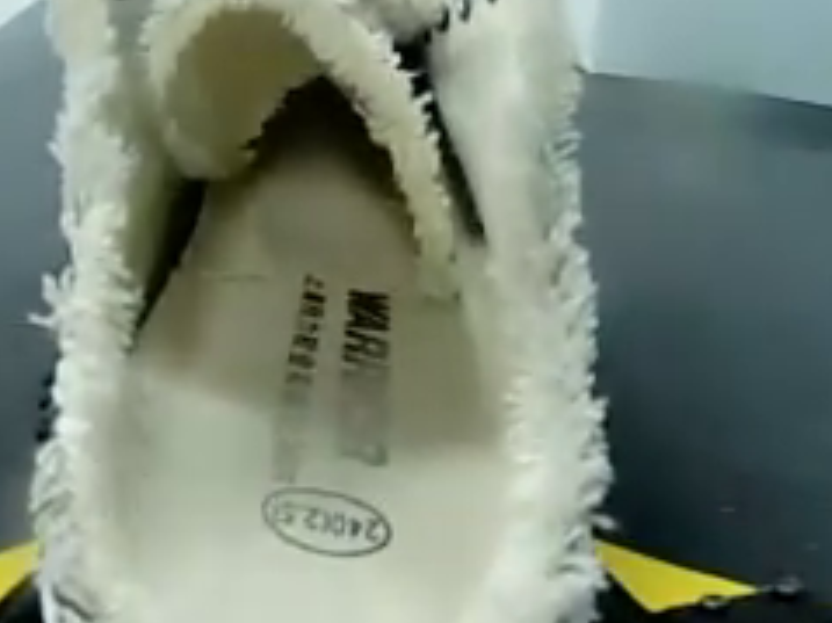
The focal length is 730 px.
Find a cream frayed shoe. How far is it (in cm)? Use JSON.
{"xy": [318, 412], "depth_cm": 11.5}
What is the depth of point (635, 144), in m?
0.289
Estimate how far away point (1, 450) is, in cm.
13.8
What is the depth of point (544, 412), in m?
0.083
